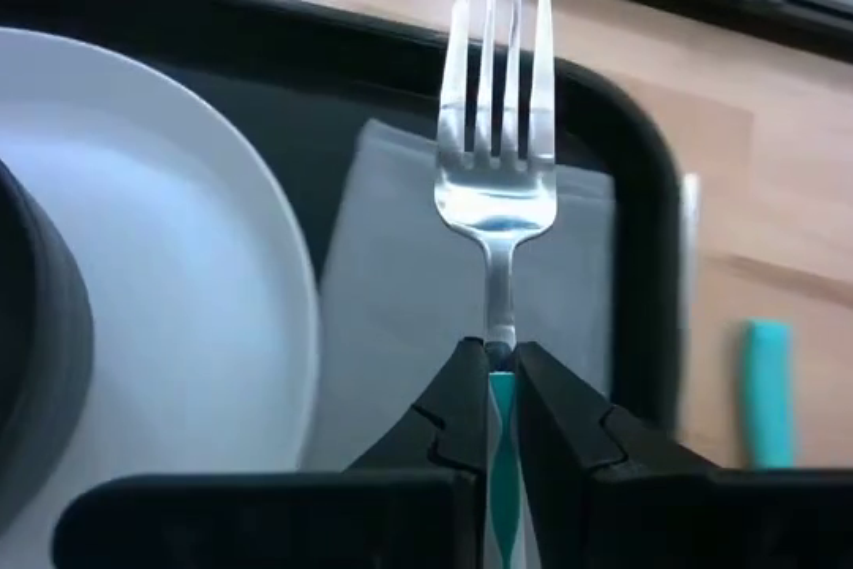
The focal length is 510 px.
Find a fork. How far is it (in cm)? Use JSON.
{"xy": [493, 195], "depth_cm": 13.5}
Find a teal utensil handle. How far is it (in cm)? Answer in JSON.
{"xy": [768, 410], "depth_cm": 21.3}
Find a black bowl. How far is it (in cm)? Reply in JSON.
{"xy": [24, 299], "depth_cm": 19.3}
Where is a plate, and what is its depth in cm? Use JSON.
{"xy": [150, 182], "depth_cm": 21.9}
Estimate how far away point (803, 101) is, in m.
0.280
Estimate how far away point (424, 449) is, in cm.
6.3
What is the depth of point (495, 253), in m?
0.127
